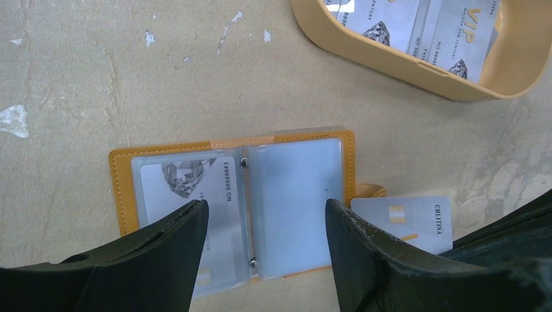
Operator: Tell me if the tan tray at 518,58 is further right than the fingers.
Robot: yes
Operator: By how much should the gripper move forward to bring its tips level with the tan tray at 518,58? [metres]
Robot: 0.119
